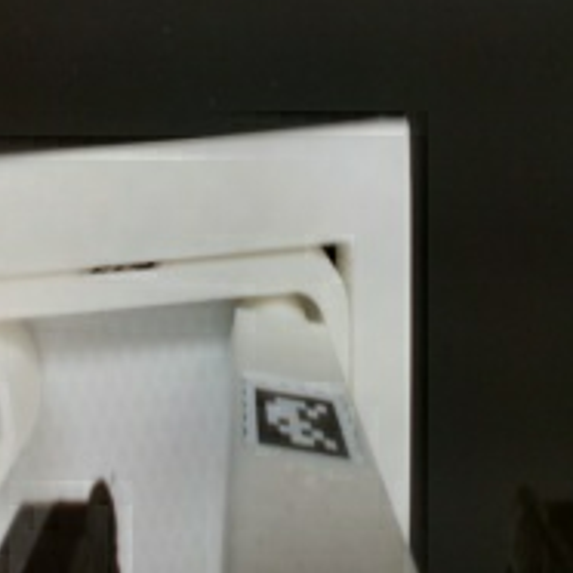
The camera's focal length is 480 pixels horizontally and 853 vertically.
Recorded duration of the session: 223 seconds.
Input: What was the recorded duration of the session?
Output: The recorded duration of the session was 223 seconds.
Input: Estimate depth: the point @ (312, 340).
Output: 15.4 cm.
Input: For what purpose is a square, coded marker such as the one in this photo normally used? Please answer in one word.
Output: Identification
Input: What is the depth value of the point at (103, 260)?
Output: 15.7 cm.
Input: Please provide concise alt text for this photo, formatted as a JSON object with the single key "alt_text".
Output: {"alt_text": "Close-up of a white structure with a raised rim against a dark background."}
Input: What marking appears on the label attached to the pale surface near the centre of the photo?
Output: The label bears a black square containing a blocky, pixel-like white pattern.
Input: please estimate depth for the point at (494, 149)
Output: 19.3 cm.
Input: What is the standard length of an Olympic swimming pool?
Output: The standard length of an Olympic swimming pool is 50 metres.
